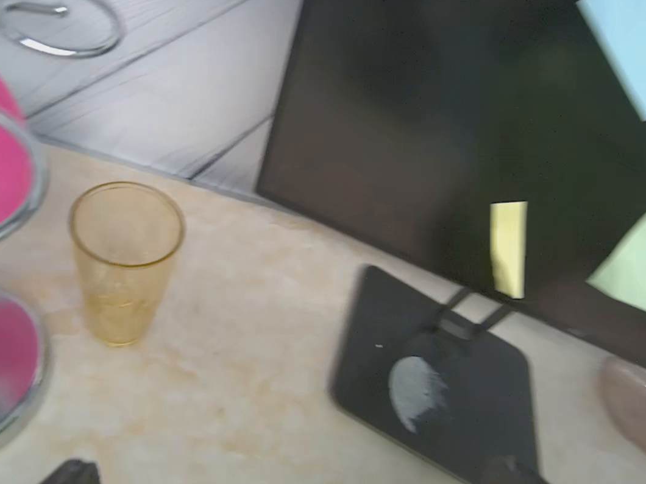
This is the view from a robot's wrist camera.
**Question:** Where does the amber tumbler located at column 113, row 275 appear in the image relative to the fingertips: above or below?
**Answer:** above

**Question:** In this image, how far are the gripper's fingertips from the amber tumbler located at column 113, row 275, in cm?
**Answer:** 22.8cm

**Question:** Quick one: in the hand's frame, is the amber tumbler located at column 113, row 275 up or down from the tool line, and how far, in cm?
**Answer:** down 7.1cm

